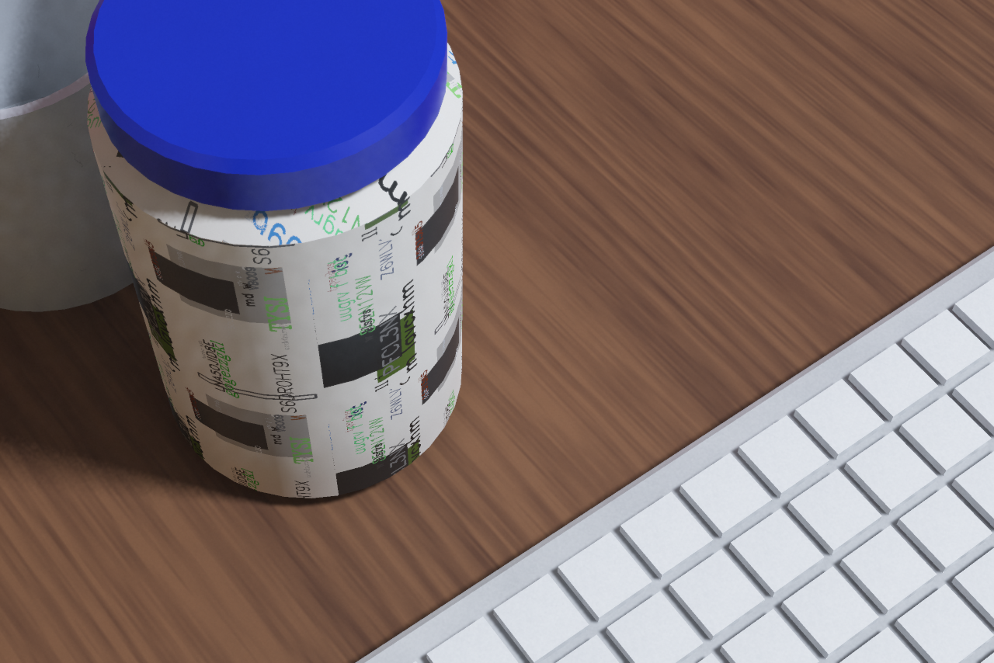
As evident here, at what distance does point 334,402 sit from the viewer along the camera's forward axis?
36.0cm

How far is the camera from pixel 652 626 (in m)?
0.367

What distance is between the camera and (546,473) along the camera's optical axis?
40.8 centimetres

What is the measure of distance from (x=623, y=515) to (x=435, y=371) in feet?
0.192

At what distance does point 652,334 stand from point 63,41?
0.189 metres

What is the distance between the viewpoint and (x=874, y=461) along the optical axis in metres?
0.393

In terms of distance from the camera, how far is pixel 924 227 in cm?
45.5

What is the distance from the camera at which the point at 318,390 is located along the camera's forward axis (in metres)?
0.354

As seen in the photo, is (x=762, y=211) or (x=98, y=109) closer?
(x=98, y=109)

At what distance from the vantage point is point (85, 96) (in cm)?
37.7

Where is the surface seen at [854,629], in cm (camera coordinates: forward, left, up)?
(36.8, -8.4, -7.0)

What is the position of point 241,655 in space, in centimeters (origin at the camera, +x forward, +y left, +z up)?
(37.9, 6.2, -7.8)

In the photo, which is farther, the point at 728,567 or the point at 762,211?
the point at 762,211

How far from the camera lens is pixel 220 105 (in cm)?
30.1

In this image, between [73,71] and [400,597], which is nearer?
[400,597]

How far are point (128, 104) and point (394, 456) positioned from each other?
12.7cm

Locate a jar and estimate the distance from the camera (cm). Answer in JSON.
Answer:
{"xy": [289, 225], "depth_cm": 30.7}

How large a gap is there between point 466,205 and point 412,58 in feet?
0.490
